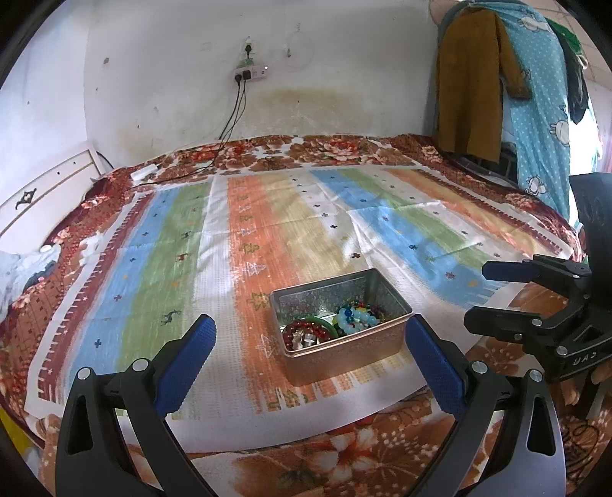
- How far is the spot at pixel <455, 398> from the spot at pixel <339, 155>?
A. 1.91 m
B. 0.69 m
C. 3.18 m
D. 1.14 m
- D. 1.14 m
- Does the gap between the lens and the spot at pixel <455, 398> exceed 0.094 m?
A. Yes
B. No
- B. No
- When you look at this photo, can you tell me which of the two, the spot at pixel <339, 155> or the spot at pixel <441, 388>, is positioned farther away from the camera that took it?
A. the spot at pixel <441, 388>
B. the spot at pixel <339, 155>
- B. the spot at pixel <339, 155>
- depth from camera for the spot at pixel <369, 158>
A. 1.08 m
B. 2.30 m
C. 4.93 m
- A. 1.08 m
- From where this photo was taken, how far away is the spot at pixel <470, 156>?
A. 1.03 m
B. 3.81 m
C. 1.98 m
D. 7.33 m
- A. 1.03 m
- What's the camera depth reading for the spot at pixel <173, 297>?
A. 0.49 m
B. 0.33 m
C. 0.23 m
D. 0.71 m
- B. 0.33 m
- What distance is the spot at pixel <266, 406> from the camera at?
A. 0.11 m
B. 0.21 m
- B. 0.21 m
